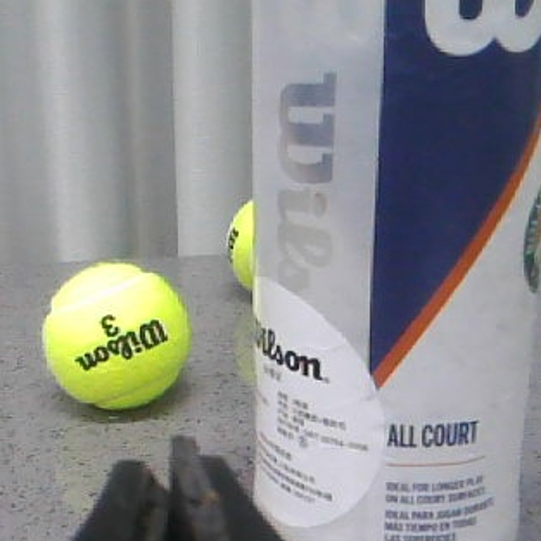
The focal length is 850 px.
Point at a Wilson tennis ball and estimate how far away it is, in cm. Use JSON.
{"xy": [239, 242], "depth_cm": 53.0}
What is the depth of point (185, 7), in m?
0.604
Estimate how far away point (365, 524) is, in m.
0.220
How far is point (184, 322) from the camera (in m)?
0.386
